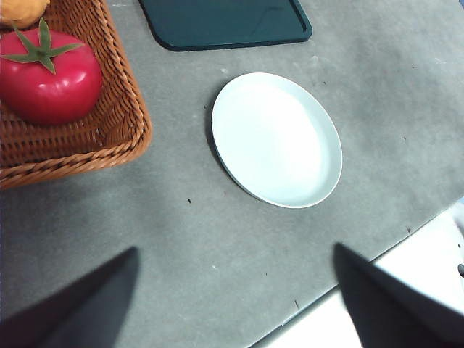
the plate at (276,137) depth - 42.6 cm
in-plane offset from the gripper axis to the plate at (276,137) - 5.0 cm to the right, 3.3 cm down
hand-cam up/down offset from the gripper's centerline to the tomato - 3.8 cm up
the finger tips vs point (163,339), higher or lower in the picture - higher
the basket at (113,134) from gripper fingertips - 23.0 cm
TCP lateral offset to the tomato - 14.8 cm to the left
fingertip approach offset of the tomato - 15.2 cm
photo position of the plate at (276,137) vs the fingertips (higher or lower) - higher
